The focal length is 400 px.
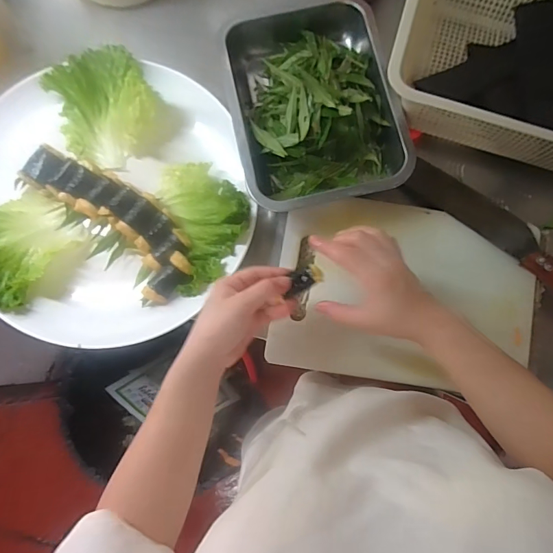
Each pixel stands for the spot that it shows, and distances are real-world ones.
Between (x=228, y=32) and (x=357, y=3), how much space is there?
156 mm

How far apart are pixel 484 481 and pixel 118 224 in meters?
0.451

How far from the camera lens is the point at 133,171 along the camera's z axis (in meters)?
0.543

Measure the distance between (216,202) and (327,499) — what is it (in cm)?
36.0

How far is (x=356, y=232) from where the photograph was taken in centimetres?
38.6

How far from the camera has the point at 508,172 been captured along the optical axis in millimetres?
514

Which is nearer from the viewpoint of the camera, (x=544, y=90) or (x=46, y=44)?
(x=544, y=90)

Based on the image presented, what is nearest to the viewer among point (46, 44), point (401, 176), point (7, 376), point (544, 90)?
point (401, 176)

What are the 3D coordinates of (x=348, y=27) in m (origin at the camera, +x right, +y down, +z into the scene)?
(0.094, -0.304, 0.529)

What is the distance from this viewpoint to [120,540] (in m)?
0.280

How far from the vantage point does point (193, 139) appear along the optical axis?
0.533 meters

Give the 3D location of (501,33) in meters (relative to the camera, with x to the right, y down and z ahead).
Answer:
(0.291, -0.307, 0.524)

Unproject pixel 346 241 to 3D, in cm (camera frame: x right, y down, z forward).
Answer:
(6.9, -3.2, 38.4)

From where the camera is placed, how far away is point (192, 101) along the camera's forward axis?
1.754 ft

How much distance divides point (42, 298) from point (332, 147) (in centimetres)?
38.3

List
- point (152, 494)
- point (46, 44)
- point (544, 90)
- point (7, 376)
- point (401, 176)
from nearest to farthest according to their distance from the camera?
1. point (152, 494)
2. point (401, 176)
3. point (544, 90)
4. point (46, 44)
5. point (7, 376)

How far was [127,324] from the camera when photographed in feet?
1.588

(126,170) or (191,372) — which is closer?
(191,372)

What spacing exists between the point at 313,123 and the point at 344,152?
5.7 centimetres

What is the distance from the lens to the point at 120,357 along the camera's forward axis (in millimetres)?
989

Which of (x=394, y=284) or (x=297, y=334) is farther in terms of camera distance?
(x=297, y=334)

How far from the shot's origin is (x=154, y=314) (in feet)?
1.598

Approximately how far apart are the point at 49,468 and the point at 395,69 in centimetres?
163.1
